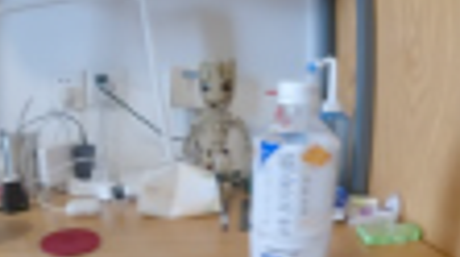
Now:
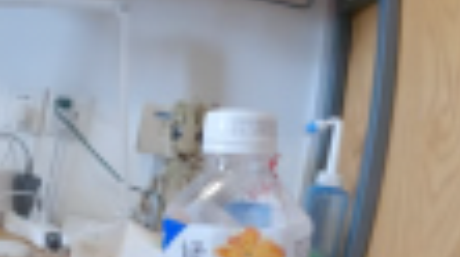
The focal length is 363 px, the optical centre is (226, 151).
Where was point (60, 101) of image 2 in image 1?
[98, 78]
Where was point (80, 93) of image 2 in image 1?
[113, 68]
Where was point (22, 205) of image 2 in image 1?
[84, 169]
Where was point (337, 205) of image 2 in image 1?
[341, 126]
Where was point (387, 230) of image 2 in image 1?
[383, 142]
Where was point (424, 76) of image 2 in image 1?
[396, 17]
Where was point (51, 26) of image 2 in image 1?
[76, 17]
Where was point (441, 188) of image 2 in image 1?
[417, 104]
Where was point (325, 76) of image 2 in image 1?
[318, 22]
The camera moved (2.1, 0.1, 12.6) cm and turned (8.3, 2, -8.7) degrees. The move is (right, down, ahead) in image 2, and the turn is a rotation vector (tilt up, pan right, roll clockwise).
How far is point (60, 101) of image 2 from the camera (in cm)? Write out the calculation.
In image 1: (98, 78)
Lens distortion: too large to triangulate
Depth ≈ 57.9 cm
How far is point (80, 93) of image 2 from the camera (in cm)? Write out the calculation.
In image 1: (113, 68)
Lens distortion: too large to triangulate
Depth ≈ 60.9 cm
